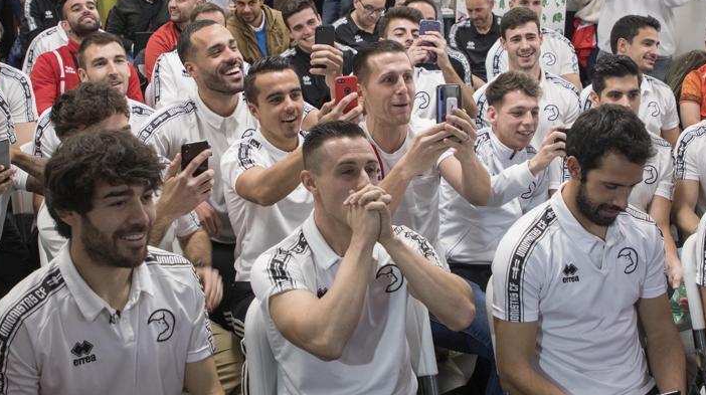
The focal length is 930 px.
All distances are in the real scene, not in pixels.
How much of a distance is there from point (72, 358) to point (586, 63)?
5.17 metres

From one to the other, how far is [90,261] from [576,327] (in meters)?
1.30

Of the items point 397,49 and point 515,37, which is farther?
point 515,37

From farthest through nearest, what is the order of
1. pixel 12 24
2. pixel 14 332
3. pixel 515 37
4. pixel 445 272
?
pixel 12 24 → pixel 515 37 → pixel 445 272 → pixel 14 332

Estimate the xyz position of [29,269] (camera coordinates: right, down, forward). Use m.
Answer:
(-1.19, 0.27, 3.39)

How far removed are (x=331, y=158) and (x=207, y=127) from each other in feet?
4.23

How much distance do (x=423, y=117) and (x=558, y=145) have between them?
1.59m

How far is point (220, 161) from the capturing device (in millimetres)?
3408

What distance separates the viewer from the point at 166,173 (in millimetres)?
2984

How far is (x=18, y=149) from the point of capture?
353cm

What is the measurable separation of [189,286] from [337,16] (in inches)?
233

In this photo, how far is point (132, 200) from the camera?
210 centimetres

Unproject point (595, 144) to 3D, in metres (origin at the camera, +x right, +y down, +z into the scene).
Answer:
(0.65, -0.14, 2.52)

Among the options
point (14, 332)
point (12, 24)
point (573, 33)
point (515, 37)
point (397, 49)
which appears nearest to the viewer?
point (14, 332)

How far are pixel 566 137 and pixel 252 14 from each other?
127 inches

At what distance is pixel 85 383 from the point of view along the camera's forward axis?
82.3 inches

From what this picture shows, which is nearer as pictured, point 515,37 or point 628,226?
point 628,226

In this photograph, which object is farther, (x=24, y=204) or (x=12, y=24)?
(x=12, y=24)

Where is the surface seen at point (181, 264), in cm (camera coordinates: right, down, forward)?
(-43, 17, 230)

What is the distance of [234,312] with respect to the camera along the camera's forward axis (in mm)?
3006

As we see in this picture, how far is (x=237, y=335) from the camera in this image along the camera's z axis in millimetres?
2987

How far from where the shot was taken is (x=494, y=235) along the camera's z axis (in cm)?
342

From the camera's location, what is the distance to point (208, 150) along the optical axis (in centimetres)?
269
